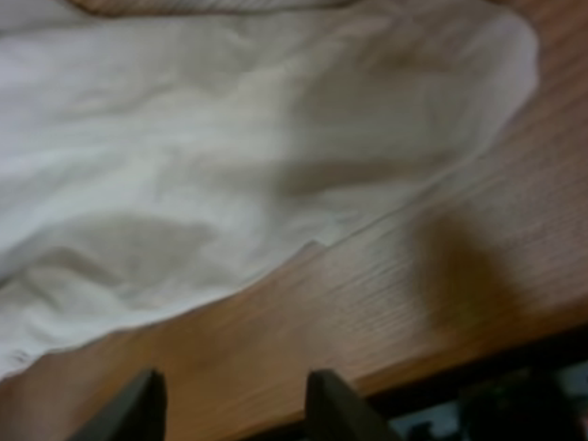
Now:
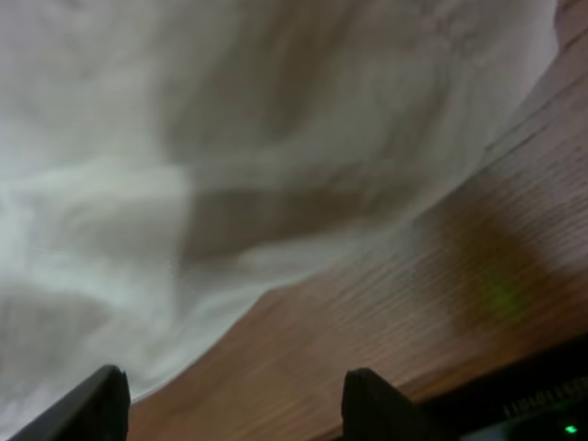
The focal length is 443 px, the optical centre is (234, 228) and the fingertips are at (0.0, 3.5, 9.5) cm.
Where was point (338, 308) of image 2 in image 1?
[348, 291]
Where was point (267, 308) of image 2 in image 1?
[297, 282]
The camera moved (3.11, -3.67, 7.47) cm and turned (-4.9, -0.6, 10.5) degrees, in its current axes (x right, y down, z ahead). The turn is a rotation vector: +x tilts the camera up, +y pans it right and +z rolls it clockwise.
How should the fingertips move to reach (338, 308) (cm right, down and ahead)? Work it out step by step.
In image 1: (348, 291)
Lens distortion: small
With the camera's turn undone = (348, 291) rotated by (4.9, 0.6, -10.5) degrees = (358, 231)
Disparity in y = 231 - 308 = -77 px
Pixels from centre = 231 - 228 = 3 px
Depth = (focal length × move down - pixels from centre × move ahead) / disparity = (443 × (-3.67) - 3 × 7.47) / (-77) = (-1625.81 - 22.41) / (-77) = -1648.22 / (-77) = 21.4 cm
Right of the camera = (x - centre x) × depth / focal length = (338 - 234) × 21.4 / 443 = 5.0 cm
Down from the camera = (y - centre y) × depth / focal length = (308 - 228) × 21.4 / 443 = 3.9 cm
Offset = (right, down, depth) - fingertips = (5.0, 3.9, 21.4) - (0.0, 3.5, 9.5) = (5.0, 0.4, 11.9) cm
Between the fingers? no
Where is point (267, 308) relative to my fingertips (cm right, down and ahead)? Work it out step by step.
In image 1: (297, 282)
Lens distortion: small
With the camera's turn undone = (297, 282) rotated by (4.9, 0.6, -10.5) degrees = (307, 231)
Disparity in y = 231 - 308 = -77 px
Pixels from centre = 231 - 228 = 3 px
Depth = (focal length × move down - pixels from centre × move ahead) / disparity = (443 × (-3.67) - 3 × 7.47) / (-77) = (-1625.81 - 22.41) / (-77) = -1648.22 / (-77) = 21.4 cm
Right of the camera = (x - centre x) × depth / focal length = (267 - 234) × 21.4 / 443 = 1.6 cm
Down from the camera = (y - centre y) × depth / focal length = (308 - 228) × 21.4 / 443 = 3.9 cm
Offset = (right, down, depth) - fingertips = (1.6, 3.9, 21.4) - (0.0, 3.5, 9.5) = (1.6, 0.4, 11.9) cm
Between the fingers? no
